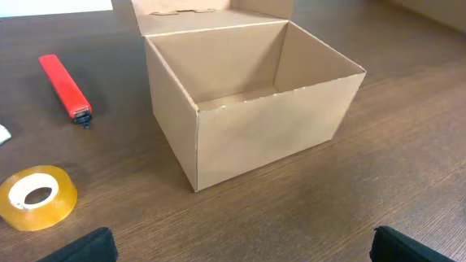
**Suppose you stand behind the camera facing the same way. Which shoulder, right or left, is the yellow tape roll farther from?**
right

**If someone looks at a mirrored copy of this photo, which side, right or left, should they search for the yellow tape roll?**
right

